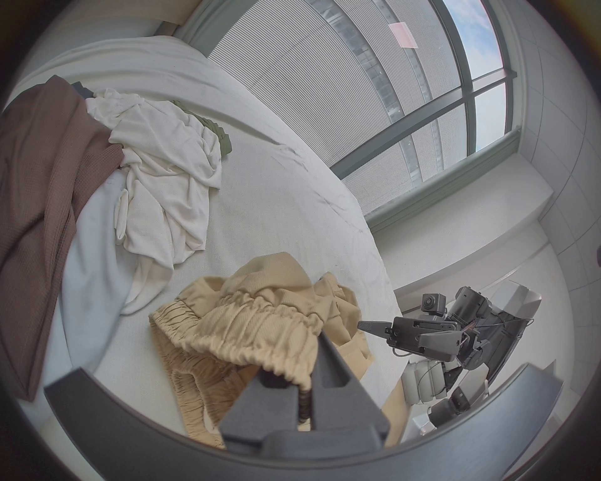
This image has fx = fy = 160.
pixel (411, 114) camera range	1010 millimeters
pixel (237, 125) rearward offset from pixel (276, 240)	83 millimeters
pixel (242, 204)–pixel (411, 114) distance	1660 millimeters
